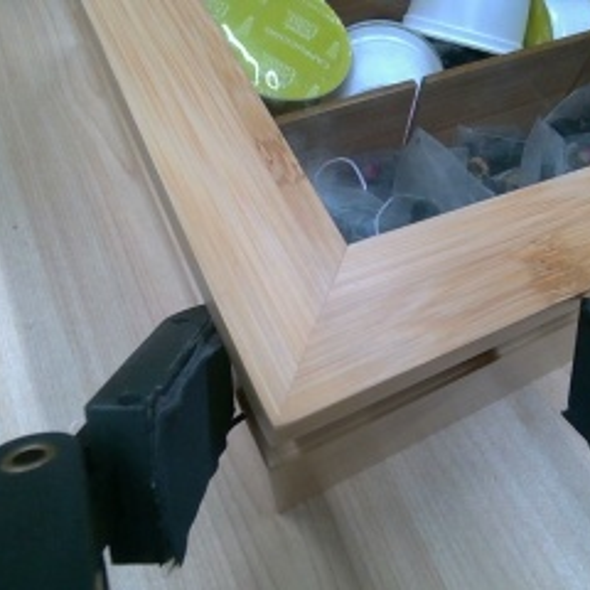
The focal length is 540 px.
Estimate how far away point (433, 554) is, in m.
0.16
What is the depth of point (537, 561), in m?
0.17
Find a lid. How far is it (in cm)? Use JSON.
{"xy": [286, 33], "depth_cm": 16.1}
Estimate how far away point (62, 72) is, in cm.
23.6
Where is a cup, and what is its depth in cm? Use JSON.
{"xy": [480, 25], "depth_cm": 18.3}
